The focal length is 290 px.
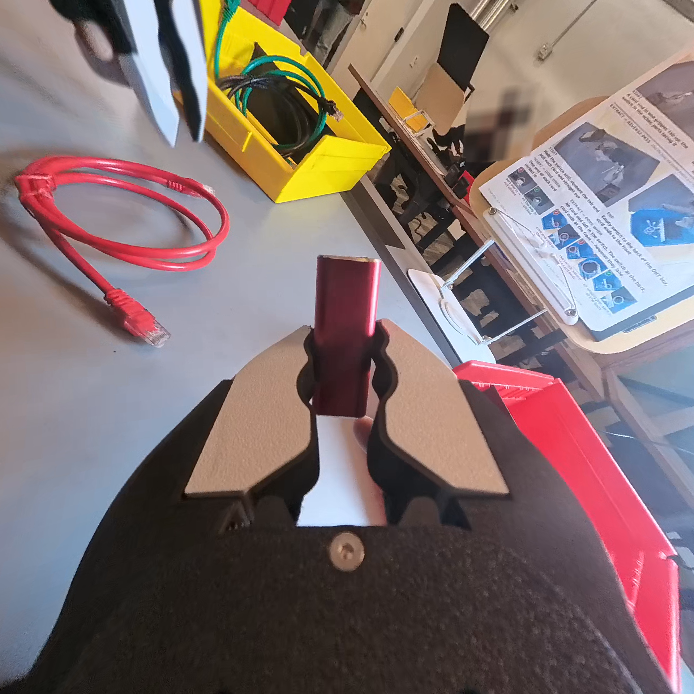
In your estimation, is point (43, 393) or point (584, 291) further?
point (584, 291)

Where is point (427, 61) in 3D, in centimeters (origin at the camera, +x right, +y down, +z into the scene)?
(118.1, -419.0, 427.5)

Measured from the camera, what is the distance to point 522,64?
367.3 cm

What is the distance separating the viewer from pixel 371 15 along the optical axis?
13.876 ft

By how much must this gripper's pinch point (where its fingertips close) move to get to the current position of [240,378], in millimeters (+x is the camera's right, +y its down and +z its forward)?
(-34, 19, -50)

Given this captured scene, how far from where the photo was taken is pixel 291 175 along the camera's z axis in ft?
1.08

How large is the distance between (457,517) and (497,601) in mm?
17

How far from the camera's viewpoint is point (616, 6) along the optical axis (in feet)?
10.31

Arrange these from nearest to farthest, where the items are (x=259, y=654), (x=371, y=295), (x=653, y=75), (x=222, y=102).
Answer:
1. (x=259, y=654)
2. (x=371, y=295)
3. (x=222, y=102)
4. (x=653, y=75)

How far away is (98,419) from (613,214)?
60.5 centimetres

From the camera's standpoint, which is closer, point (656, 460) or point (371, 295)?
point (371, 295)

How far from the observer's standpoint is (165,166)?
279 millimetres

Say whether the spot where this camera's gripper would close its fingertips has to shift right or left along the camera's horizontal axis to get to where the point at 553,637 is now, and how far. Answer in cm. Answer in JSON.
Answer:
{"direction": "right", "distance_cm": 2.9}

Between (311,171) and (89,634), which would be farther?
(311,171)

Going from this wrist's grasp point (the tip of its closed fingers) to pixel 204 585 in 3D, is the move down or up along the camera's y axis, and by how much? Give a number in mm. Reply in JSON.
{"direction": "down", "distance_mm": 46}

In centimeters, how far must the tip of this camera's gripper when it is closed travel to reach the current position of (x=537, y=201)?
46.7

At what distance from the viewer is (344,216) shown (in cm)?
49.4

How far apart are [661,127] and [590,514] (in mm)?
526

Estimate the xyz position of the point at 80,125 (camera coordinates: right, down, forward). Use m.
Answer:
(-0.219, -0.182, 0.239)

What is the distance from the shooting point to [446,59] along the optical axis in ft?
5.43

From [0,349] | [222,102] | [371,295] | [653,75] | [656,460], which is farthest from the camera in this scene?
[656,460]

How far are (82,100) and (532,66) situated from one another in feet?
17.46

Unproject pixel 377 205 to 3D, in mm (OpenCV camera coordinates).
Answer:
(67, -312, 643)

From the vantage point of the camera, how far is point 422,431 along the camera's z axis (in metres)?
0.08

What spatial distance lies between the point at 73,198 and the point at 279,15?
0.83m

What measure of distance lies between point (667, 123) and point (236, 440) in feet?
2.15

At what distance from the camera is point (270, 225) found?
13.42 inches
